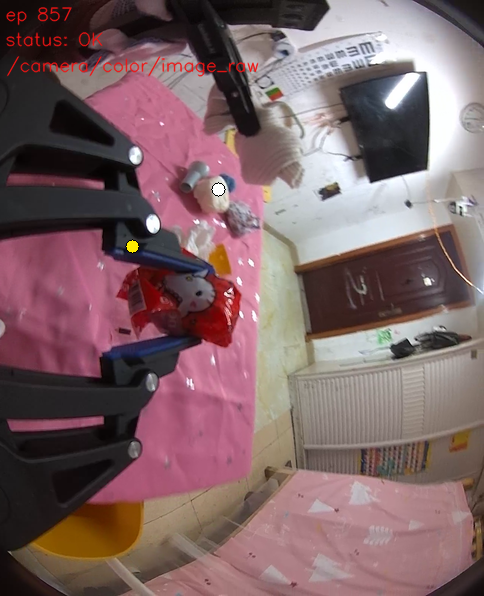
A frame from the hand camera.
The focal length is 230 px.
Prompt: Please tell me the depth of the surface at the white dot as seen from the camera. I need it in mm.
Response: 284 mm

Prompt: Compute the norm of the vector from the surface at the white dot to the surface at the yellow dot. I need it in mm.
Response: 253 mm

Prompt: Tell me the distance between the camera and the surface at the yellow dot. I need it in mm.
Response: 71 mm

